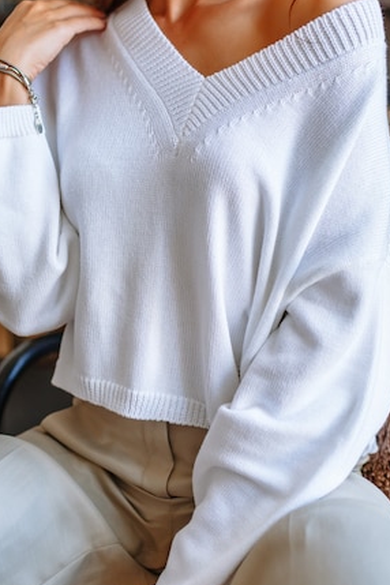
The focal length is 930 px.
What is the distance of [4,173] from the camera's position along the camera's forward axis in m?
1.02

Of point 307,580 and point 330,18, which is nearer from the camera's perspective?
point 307,580

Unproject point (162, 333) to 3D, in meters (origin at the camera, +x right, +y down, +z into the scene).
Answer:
(-0.03, 0.04, 1.01)

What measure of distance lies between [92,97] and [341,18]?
1.02 feet

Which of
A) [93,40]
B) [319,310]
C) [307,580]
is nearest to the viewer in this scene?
[307,580]

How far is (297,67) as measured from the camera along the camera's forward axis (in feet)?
3.06

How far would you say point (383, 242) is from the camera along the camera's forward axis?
893mm

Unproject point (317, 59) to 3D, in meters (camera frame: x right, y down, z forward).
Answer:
(0.12, -0.23, 0.92)

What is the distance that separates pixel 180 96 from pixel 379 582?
549 mm

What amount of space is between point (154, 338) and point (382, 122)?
326 mm

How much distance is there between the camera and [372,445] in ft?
3.30

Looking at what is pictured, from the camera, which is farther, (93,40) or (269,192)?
(93,40)

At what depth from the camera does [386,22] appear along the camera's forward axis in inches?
111

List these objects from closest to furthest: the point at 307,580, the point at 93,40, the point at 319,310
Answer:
the point at 307,580 → the point at 319,310 → the point at 93,40

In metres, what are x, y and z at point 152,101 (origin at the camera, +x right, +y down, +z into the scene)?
(-0.05, -0.21, 1.02)

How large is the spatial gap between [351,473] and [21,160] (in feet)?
1.59

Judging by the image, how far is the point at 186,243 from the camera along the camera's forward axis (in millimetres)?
983

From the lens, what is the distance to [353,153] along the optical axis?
2.94 ft

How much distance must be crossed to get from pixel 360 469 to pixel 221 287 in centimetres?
27

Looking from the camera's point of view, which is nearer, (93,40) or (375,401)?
(375,401)

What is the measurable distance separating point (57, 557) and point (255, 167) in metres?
0.45

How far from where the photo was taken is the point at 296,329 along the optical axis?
0.90 m

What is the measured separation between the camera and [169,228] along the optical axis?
99cm
